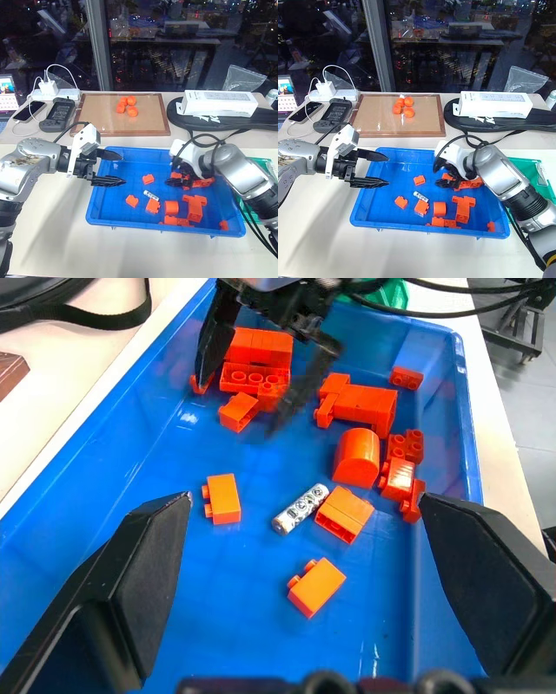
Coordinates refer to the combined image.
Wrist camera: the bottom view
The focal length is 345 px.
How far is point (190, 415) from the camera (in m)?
0.277
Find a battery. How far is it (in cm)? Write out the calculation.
Position in the image: (300, 510)
Edge pixels: (275, 530), (326, 486)
Size in the image = sqrt((326 - 275)^2 + (530 - 486)^2) = 67 px
Physical size ≈ 4.6 cm
Distance from the camera = focal length * physical size / size in the image = 345 * 4.6 / 67 = 23.7 cm
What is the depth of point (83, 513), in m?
0.195
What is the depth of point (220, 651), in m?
0.183
